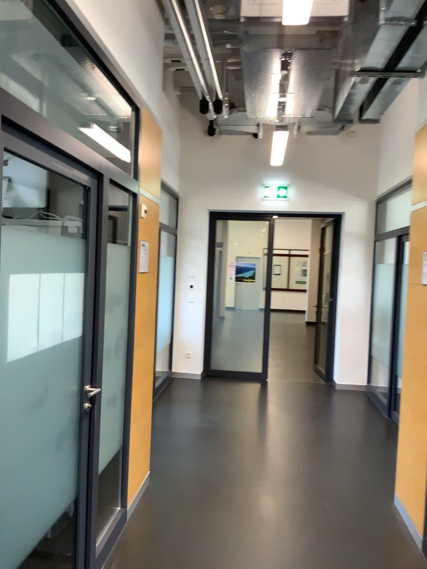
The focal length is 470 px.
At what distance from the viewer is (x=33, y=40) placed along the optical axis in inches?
134

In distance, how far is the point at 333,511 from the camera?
3.19 meters

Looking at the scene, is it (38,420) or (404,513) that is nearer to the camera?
(38,420)

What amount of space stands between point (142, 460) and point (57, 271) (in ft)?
5.79

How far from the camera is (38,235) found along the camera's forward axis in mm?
1733

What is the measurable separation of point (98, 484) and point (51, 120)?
2374 mm

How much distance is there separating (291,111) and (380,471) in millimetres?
3454

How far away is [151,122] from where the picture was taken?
314 cm

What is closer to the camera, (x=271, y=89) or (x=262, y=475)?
(x=262, y=475)

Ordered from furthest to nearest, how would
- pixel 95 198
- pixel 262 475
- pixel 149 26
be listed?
pixel 262 475 > pixel 149 26 > pixel 95 198

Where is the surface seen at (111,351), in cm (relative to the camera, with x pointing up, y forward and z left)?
(-41, 268, 57)

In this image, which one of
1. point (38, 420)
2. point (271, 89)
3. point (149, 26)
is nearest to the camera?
point (38, 420)

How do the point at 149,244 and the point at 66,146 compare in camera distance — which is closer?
the point at 66,146

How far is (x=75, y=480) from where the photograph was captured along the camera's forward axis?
2230 mm

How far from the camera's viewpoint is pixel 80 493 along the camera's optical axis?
7.41 feet

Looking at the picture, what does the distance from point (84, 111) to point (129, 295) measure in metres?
1.44

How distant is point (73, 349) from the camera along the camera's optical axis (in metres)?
2.12

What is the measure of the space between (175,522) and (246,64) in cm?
334

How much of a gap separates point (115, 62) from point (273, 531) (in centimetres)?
282

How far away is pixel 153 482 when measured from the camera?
11.4 feet

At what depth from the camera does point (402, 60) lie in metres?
3.11

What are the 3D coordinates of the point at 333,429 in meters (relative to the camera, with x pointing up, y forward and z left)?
(-1.52, 4.79, -1.22)

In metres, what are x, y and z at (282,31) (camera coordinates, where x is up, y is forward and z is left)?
(1.54, 2.96, -0.44)
